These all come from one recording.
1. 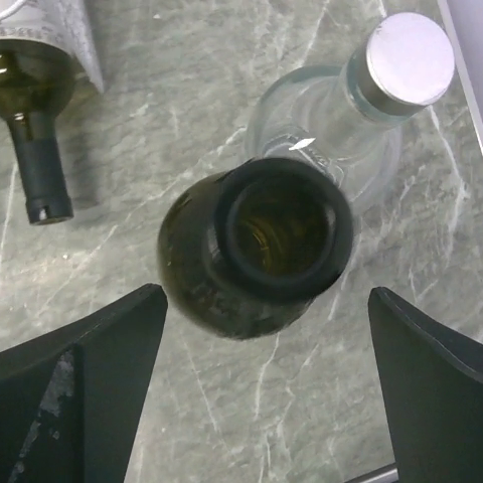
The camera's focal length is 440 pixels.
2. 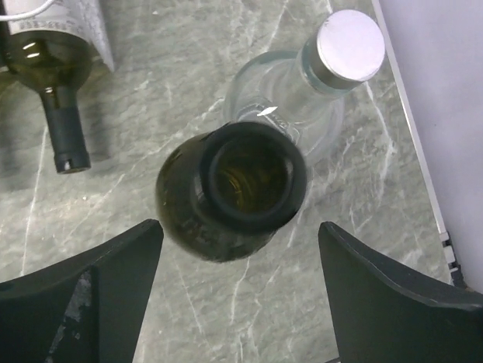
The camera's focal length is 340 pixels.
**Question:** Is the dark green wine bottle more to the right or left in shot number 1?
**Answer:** left

